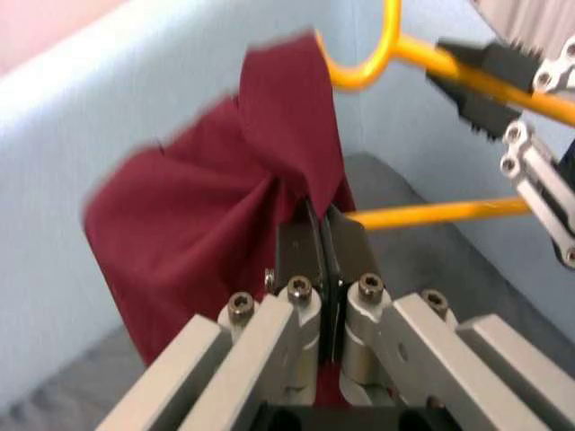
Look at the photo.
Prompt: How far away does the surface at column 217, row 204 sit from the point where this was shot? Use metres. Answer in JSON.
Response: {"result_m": 0.158}

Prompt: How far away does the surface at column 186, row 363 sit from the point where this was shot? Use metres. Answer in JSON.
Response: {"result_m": 0.070}

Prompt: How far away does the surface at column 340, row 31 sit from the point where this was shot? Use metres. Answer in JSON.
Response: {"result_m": 0.548}

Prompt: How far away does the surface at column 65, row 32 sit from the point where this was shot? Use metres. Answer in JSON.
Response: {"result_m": 0.390}

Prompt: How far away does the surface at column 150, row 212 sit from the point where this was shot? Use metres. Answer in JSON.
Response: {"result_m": 0.158}

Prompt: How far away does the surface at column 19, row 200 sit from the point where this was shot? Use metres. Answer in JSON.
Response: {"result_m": 0.445}

